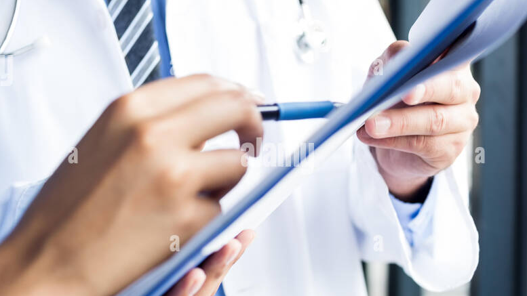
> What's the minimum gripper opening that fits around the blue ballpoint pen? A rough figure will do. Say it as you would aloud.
one centimetre
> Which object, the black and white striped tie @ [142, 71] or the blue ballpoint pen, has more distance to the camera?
the black and white striped tie
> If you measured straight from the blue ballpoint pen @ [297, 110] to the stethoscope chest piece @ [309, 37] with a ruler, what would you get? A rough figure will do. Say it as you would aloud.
twenty-six centimetres
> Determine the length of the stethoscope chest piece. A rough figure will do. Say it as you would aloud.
six centimetres
